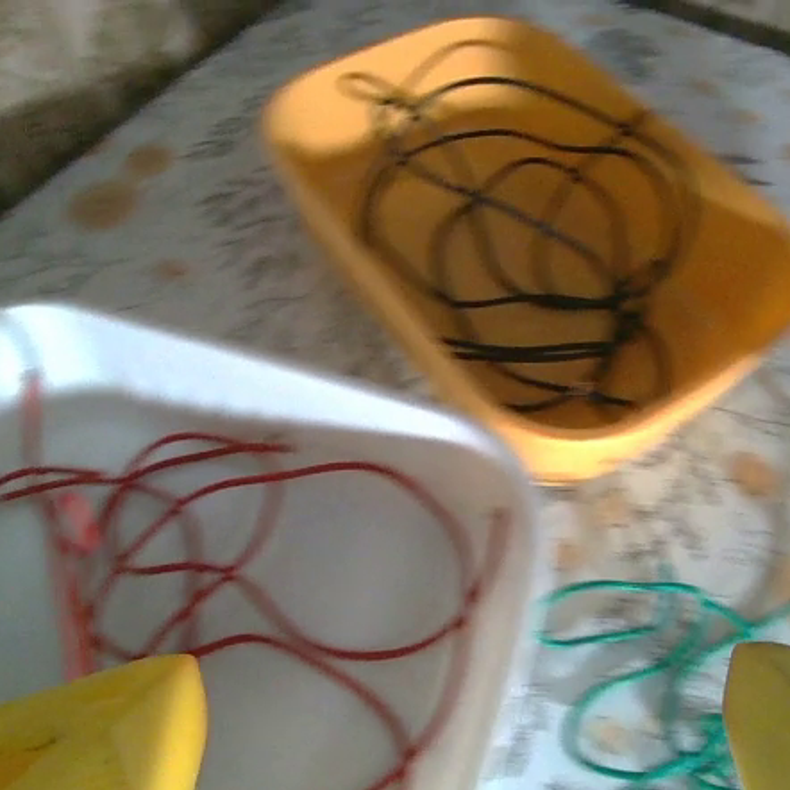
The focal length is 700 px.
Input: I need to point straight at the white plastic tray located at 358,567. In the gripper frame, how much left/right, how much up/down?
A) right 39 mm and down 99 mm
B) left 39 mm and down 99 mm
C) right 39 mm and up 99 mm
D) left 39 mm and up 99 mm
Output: B
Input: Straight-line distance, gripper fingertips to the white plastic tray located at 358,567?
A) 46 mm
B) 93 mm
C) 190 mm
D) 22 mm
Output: C
